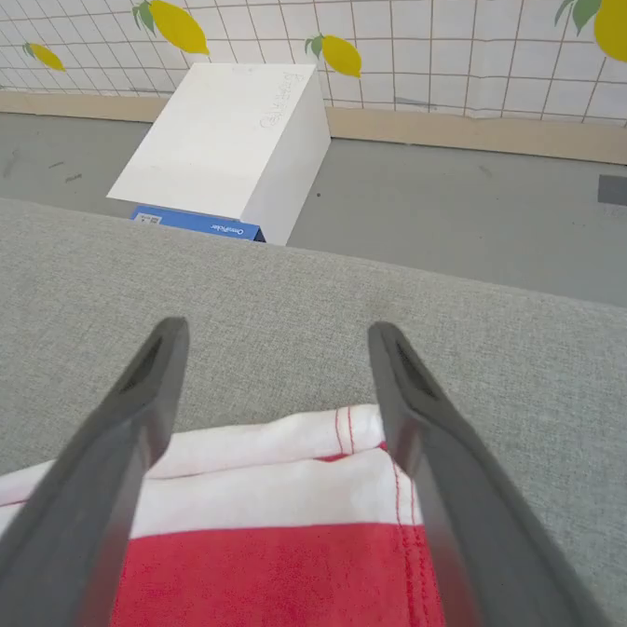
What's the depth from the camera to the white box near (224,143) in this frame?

63.7cm

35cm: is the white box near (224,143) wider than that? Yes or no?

no

